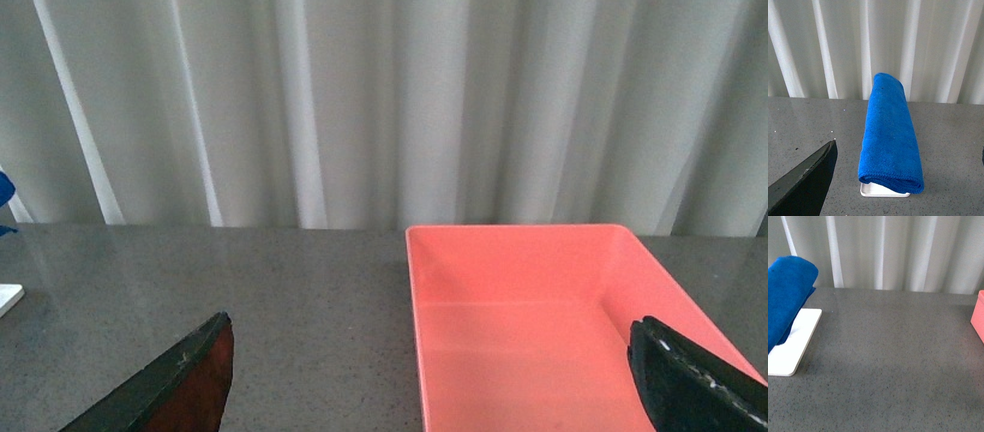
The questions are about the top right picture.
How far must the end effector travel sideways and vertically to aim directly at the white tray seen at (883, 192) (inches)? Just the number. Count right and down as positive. [-1.1, 10.5]
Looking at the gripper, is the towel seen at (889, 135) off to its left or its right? left
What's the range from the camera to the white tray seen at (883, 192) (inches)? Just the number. 14.8
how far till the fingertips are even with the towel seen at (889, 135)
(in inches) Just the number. 7.4
